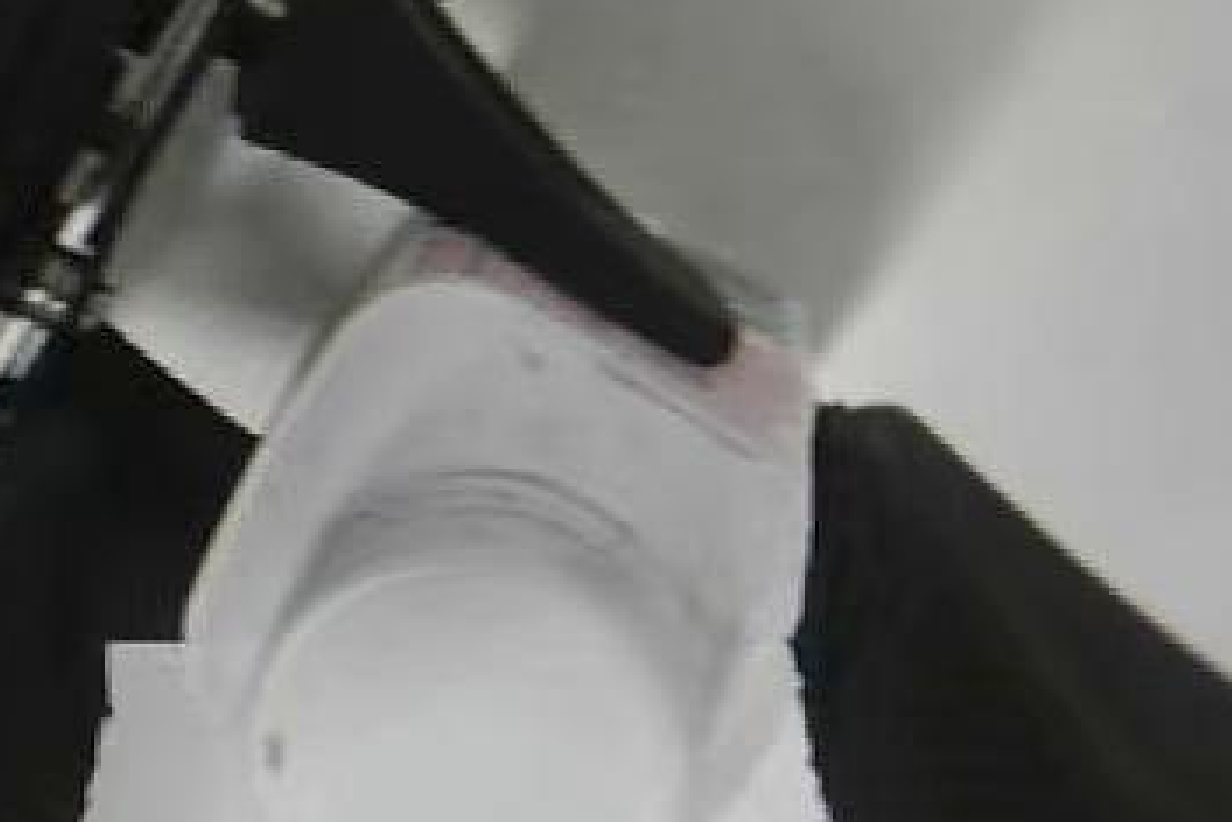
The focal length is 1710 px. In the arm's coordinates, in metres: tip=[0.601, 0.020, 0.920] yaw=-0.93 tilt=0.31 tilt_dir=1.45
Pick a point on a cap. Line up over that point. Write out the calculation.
Cap: at (488, 746)
Going straight down, the gripper lands at: (561, 328)
Error right in the image ≈ -0.001 m
Error up in the image ≈ -0.027 m
Image right, in the arm's axes = (cos(yaw), sin(yaw)) = (cos(-0.93), sin(-0.93)) = (0.598, -0.802)
Image up, in the arm's axes = (-sin(yaw), cos(yaw)) = (0.802, 0.598)
Move = error right × image right + error up × image up = -0.001 × (0.598, -0.802) + (-0.027) × (0.802, 0.598) = (-0.022, -0.015) m
Goal = tip + move = (0.601, 0.020) + (-0.022, -0.015) = (0.579, 0.005) m
Length of the move = √((-0.022)² + (-0.015)²) = 0.027 m
Lined up to begin with (within 0.02 m)? 0.027 ≥ 0.02, so no
